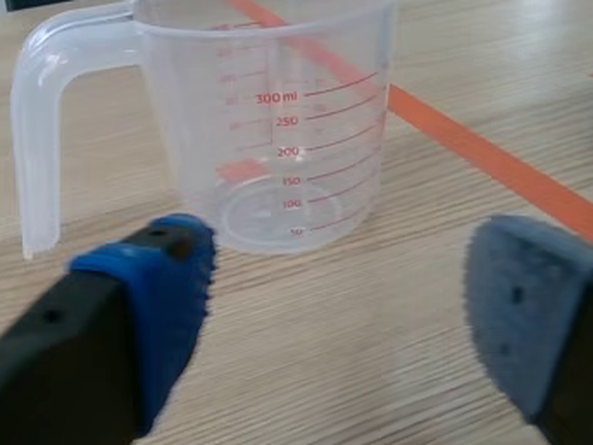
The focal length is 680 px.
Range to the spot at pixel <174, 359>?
13 centimetres
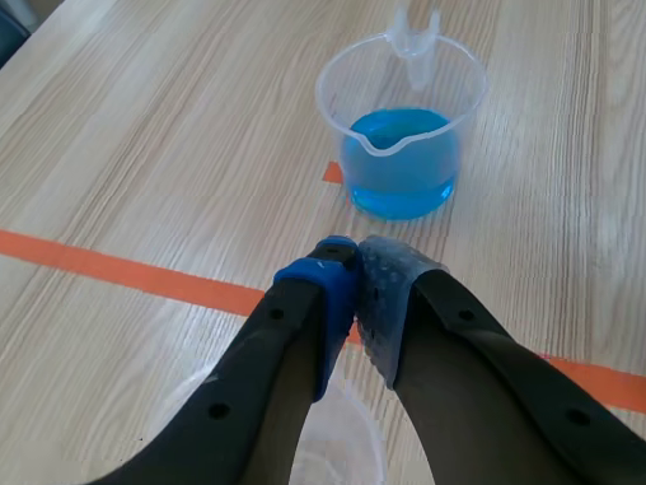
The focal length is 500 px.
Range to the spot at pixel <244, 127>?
41 centimetres
